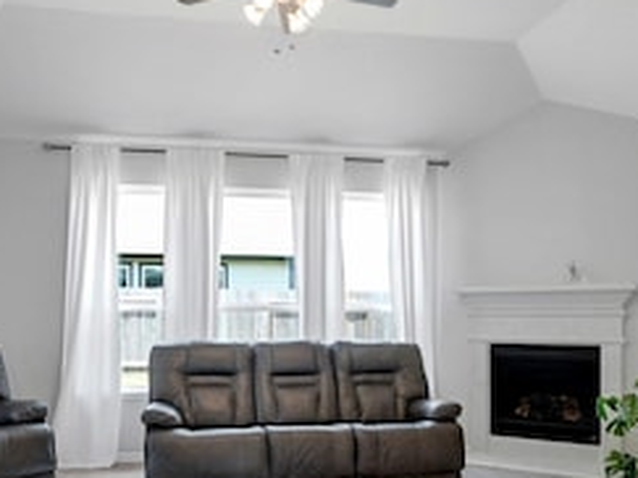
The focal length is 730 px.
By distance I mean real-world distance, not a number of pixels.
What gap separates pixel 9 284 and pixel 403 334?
10.7 ft

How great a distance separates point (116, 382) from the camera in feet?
18.7

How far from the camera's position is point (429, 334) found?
6.17m

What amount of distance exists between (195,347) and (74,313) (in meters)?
1.19

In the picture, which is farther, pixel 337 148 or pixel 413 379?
pixel 337 148

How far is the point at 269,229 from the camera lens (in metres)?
6.37

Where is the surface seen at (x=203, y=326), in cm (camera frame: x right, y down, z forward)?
(-95, 74, 590)

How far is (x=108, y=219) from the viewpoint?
230 inches

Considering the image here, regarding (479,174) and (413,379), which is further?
(479,174)

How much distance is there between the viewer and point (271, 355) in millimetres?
5249

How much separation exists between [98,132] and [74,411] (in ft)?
7.31

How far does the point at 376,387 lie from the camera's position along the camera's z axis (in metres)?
5.28

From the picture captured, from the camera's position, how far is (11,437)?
4423mm

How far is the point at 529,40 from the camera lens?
16.8ft

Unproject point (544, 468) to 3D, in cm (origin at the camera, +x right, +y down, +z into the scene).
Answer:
(174, 179, 553)

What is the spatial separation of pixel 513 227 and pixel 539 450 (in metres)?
1.82

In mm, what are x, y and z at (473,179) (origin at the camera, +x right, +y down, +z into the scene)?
(1317, -473, 6398)

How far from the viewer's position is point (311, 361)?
529cm

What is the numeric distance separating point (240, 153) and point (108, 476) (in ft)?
9.20

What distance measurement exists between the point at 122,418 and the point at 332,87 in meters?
3.11
